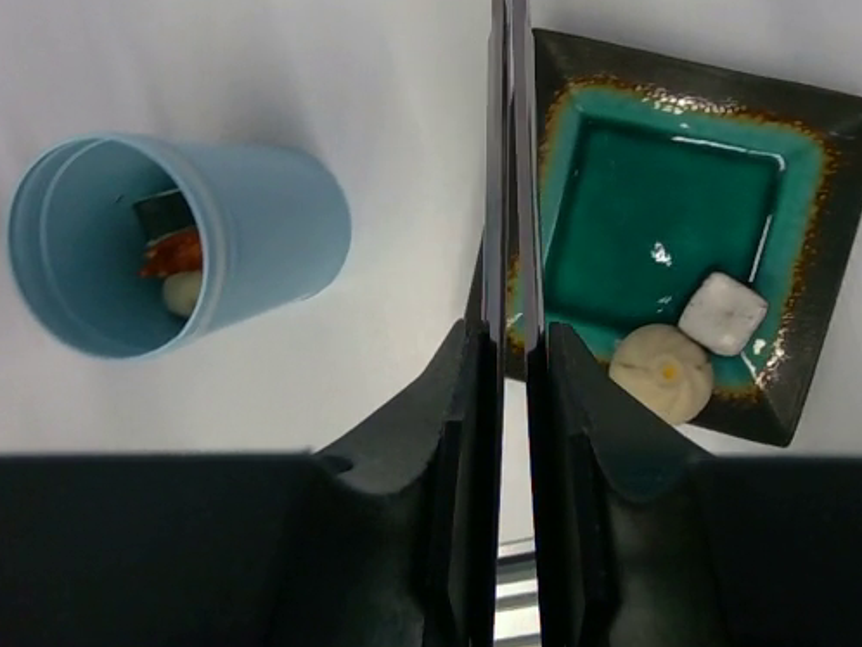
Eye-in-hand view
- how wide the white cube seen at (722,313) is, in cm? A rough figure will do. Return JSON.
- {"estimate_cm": 4}
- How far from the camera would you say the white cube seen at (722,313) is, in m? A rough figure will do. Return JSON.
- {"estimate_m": 0.38}
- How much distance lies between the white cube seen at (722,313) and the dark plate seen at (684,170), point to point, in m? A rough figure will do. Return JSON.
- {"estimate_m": 0.09}
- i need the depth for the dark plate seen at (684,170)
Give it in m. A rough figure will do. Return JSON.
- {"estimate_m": 0.40}
